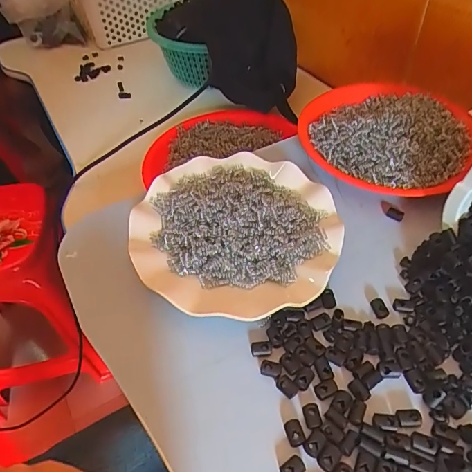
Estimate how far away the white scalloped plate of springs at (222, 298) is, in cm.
35.4
